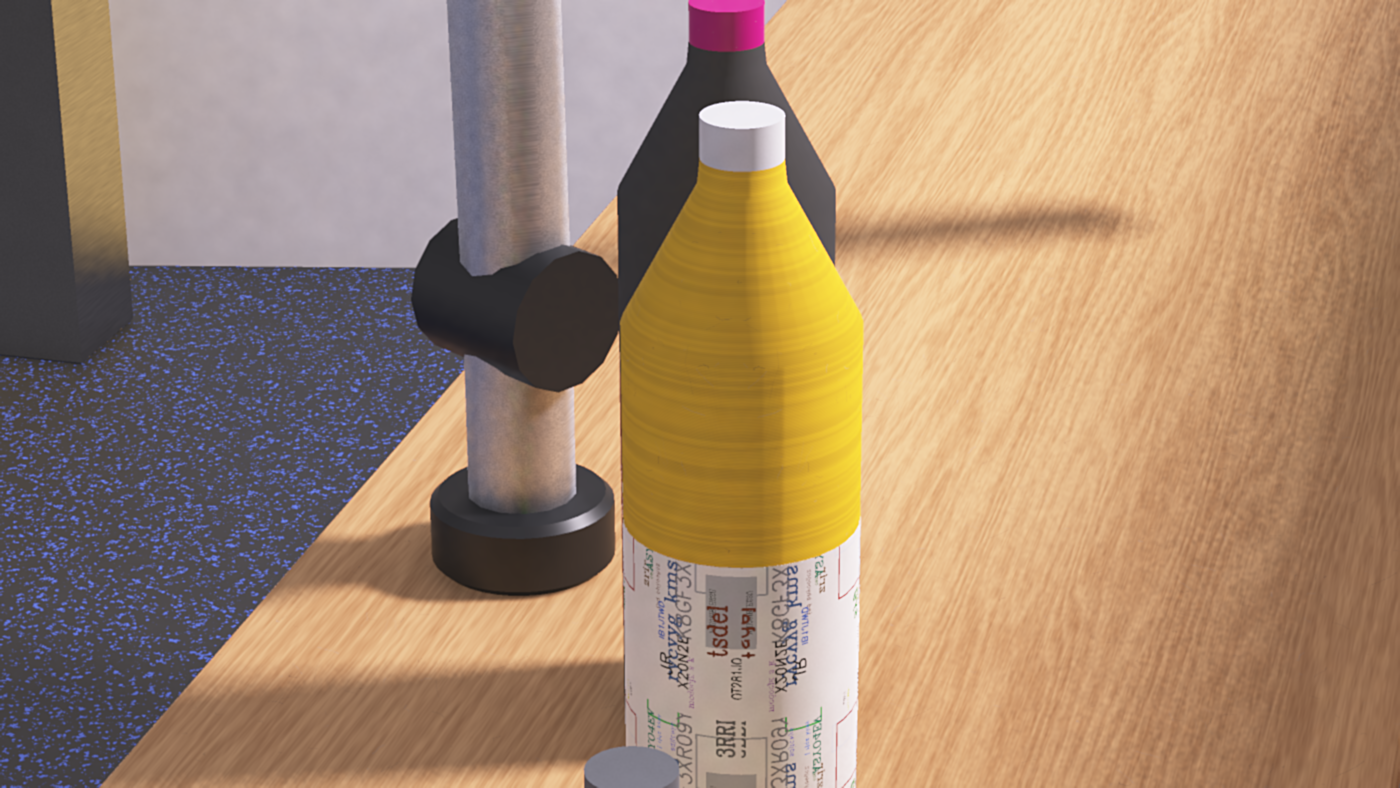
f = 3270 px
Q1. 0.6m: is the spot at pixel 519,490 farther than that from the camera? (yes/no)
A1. yes

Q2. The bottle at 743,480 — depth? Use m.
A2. 1.16m

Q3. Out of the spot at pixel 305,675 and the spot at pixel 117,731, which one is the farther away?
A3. the spot at pixel 117,731

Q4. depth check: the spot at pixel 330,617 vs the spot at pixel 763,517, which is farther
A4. the spot at pixel 330,617

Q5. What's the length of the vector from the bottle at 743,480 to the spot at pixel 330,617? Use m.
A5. 0.37m

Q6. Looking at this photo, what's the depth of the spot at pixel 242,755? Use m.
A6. 1.36m

